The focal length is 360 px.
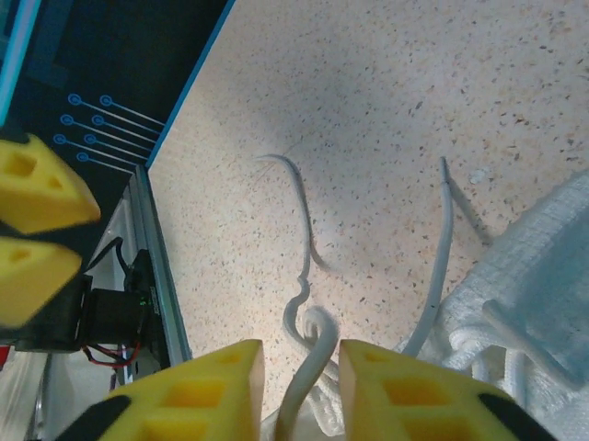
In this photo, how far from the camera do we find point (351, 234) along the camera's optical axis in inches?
9.38

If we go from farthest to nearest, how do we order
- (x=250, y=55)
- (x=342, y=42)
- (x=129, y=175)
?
(x=129, y=175) → (x=250, y=55) → (x=342, y=42)

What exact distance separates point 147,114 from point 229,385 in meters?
0.628

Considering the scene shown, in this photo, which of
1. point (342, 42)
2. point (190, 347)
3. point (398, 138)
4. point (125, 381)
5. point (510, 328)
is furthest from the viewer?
point (125, 381)

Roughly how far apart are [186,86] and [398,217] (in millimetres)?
495

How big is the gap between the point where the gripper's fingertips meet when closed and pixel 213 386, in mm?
28

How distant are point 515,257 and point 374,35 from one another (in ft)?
0.689

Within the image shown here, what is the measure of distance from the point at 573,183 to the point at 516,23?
113mm

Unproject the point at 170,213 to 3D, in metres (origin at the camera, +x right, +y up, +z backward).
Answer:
(-0.166, 0.014, -0.478)

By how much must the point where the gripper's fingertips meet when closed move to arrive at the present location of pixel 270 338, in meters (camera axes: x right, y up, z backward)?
(-0.021, -0.052, -0.179)

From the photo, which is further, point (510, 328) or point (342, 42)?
point (342, 42)

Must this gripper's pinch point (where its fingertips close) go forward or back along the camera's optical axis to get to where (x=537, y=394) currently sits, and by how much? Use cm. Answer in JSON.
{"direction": "forward", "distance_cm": 1.8}

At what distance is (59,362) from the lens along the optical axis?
73.8cm

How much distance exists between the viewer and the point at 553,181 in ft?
0.518

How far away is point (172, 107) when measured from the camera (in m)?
0.617

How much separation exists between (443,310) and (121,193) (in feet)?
2.179

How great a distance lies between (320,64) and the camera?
1.014 ft

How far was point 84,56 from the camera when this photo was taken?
51.8cm

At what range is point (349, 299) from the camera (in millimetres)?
227

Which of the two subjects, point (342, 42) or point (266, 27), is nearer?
point (342, 42)

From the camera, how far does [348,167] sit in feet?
0.835

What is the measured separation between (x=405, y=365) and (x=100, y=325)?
1.323 feet

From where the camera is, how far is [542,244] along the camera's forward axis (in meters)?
0.122

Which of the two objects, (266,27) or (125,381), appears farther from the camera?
(125,381)

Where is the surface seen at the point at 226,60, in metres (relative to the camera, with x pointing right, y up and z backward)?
(-0.089, 0.212, -0.463)

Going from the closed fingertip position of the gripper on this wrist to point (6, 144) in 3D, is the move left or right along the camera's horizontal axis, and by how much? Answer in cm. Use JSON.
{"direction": "left", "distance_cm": 11.8}

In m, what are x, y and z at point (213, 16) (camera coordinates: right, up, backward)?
(-0.129, 0.323, -0.555)
